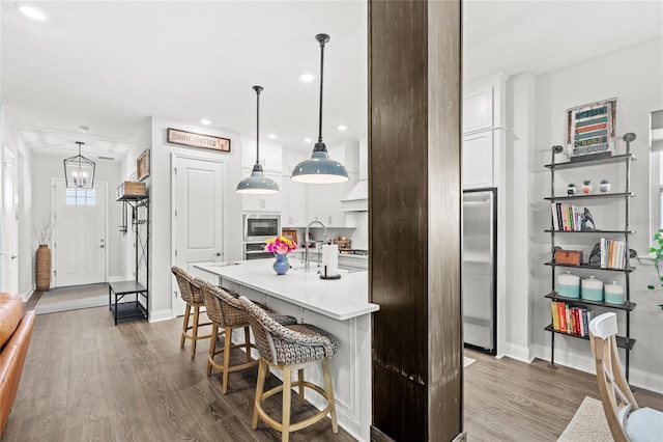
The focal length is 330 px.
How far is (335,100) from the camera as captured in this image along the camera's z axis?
3.97 meters

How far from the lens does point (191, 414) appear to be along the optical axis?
230cm

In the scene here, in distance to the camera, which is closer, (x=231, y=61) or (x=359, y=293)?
(x=359, y=293)

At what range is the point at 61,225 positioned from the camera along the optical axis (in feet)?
23.0

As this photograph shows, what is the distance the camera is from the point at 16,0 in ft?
7.31

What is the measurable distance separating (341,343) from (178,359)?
1975 mm

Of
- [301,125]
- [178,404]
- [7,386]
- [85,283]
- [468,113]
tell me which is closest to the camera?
[7,386]

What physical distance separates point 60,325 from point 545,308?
5.80 metres

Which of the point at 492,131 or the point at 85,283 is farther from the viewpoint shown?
the point at 85,283

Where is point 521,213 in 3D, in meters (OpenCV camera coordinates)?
(1.87, -0.08, 3.28)

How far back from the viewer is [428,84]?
65.4 inches

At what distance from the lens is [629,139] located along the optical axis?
8.90 ft

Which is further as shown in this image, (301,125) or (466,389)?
(301,125)

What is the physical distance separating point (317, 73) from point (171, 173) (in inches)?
103

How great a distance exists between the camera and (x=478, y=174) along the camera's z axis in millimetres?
3422

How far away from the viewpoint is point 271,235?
226 inches

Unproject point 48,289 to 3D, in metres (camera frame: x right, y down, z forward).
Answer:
(-5.62, 1.37, 6.59)

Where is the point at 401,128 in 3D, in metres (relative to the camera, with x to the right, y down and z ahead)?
(0.38, -0.50, 1.79)

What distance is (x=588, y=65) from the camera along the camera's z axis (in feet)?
9.90

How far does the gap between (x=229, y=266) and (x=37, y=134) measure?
4304 millimetres

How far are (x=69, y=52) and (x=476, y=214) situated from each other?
4.02 m

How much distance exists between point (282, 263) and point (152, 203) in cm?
262

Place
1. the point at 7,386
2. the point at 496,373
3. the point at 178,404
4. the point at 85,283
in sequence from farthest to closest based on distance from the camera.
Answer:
the point at 85,283 → the point at 496,373 → the point at 178,404 → the point at 7,386
